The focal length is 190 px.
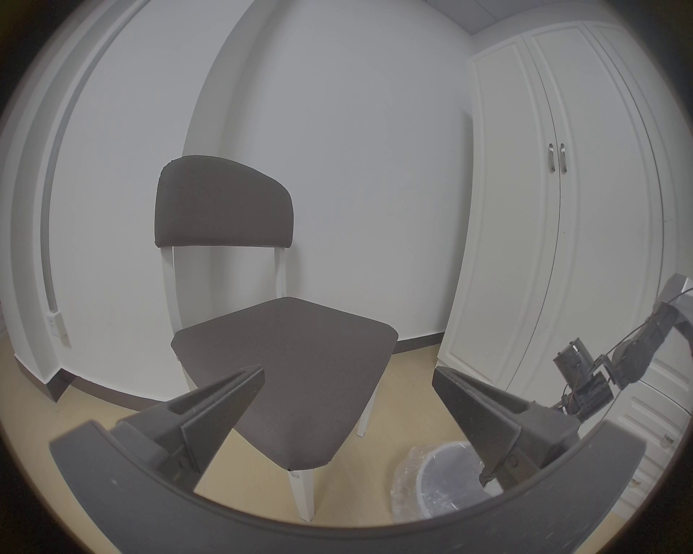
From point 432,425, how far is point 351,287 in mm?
681

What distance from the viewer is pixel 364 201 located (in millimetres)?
769

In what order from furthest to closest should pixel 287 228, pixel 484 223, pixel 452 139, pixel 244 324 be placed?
pixel 452 139, pixel 484 223, pixel 287 228, pixel 244 324

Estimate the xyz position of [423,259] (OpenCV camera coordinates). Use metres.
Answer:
(0.413, -0.103, 0.957)

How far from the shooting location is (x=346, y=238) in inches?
30.90

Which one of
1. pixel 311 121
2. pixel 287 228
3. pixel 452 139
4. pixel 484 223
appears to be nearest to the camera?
pixel 287 228

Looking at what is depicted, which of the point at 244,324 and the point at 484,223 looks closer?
the point at 244,324

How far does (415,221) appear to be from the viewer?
88.4 cm

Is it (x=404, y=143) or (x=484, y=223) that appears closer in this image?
(x=484, y=223)

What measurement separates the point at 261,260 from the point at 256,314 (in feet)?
1.050

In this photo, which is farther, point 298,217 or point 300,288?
point 300,288

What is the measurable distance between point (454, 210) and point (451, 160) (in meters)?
0.298

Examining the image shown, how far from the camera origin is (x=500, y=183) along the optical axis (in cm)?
58.3

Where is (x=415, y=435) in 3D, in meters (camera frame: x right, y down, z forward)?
(0.255, 0.577, 0.529)

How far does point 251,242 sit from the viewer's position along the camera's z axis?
17.44 inches

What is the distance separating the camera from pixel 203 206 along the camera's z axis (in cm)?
31.1

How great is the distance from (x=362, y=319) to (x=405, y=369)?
26.04 inches

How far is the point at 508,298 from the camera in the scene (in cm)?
57.6

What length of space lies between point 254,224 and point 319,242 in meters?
0.336

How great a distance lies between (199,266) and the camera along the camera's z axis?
1.846 feet

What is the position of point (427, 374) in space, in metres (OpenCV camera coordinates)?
(0.434, 0.517, 0.885)

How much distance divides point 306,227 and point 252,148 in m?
0.374

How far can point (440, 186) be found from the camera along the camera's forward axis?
886mm
